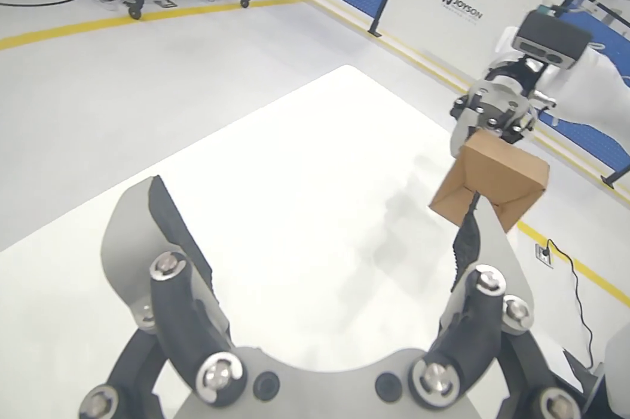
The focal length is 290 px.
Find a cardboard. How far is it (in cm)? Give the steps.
Location: (505, 174)
Endpoints: (452, 166), (528, 208)
Size in pixels = √((528 - 452)² + (208 - 166)²) = 87 px
Actual size ≈ 7.9 cm
Distance from the camera = focal length × actual size / size in pixels = 290 × 7.9 / 87 = 26.3 cm
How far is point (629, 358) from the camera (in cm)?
40.9
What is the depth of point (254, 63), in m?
1.856
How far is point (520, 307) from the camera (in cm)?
8.0
